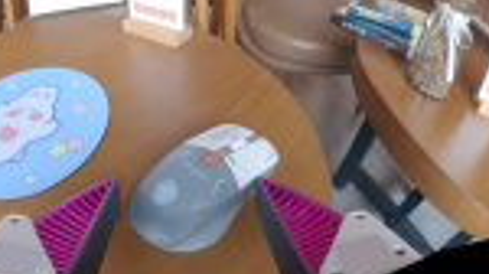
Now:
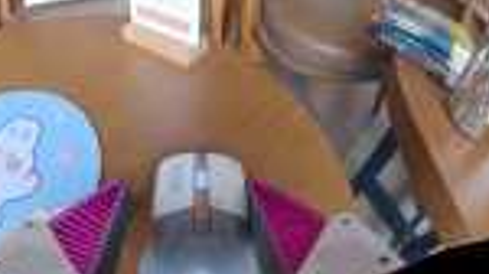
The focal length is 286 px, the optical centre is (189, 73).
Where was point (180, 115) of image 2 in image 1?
[171, 78]
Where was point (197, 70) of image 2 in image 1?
[183, 49]
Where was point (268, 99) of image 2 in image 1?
[241, 67]
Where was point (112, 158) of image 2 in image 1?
[118, 106]
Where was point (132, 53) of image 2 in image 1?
[130, 40]
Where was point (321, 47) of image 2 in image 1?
[295, 42]
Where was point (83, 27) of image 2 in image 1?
[88, 24]
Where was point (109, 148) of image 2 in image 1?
[115, 101]
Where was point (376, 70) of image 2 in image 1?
[348, 61]
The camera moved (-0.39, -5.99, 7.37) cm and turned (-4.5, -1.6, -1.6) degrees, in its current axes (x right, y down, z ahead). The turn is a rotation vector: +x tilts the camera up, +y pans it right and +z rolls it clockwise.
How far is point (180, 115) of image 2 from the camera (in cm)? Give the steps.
In image 1: (171, 78)
Lens distortion: small
With the camera's turn undone = (171, 78) rotated by (4.5, 1.6, 1.6) degrees = (179, 55)
Disparity in y = 55 − 115 = -60 px
Pixels from centre = 55 − 73 = -18 px
Depth = (focal length × move down − pixels from centre × move ahead) / disparity = (286 × (-5.99) − (-18) × 7.37) / (-60) = (-1713.14 − (-132.66)) / (-60) = -1580.48 / (-60) = 26.3 cm
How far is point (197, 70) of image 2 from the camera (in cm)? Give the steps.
In image 1: (183, 49)
Lens distortion: small
With the camera's turn undone = (183, 49) rotated by (4.5, 1.6, 1.6) degrees = (192, 26)
Disparity in y = 26 − 70 = -44 px
Pixels from centre = 26 − 73 = -47 px
Depth = (focal length × move down − pixels from centre × move ahead) / disparity = (286 × (-5.99) − (-47) × 7.37) / (-44) = (-1713.14 − (-346.39)) / (-44) = -1366.75 / (-44) = 31.1 cm
